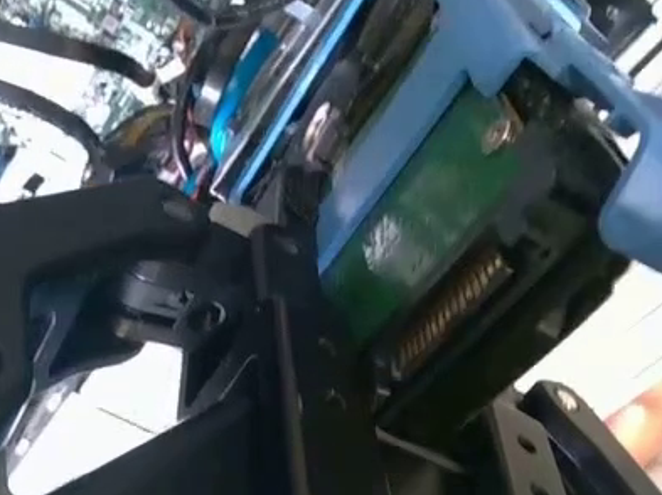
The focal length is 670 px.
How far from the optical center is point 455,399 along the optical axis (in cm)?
10.1

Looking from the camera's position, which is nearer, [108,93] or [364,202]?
[364,202]

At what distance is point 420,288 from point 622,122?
37 mm

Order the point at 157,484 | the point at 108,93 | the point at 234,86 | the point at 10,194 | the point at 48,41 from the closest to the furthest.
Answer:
the point at 157,484 < the point at 48,41 < the point at 234,86 < the point at 108,93 < the point at 10,194

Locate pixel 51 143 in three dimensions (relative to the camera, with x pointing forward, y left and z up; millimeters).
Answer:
(352, 149, 55)

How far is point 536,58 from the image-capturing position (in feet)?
0.32

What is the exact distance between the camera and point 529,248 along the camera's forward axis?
0.09 m

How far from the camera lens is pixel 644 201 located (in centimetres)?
7.7

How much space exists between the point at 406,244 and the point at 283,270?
0.82 inches

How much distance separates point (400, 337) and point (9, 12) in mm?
296

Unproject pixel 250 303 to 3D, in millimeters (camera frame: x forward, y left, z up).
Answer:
(100, 12, -9)

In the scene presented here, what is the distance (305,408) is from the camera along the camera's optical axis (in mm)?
77

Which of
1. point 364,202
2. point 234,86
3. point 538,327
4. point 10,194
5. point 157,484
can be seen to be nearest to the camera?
point 157,484

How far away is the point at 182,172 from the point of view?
27.4cm

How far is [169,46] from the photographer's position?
323 mm

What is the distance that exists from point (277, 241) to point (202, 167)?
6.49 inches

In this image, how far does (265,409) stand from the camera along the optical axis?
3.16 inches

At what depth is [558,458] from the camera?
109 millimetres

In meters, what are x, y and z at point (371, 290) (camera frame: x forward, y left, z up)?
(0.114, -0.007, -0.007)

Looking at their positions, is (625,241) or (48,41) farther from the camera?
(48,41)

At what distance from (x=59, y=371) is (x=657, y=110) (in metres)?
0.09

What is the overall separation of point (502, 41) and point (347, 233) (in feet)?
0.14

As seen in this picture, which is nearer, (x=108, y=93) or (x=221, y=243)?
(x=221, y=243)
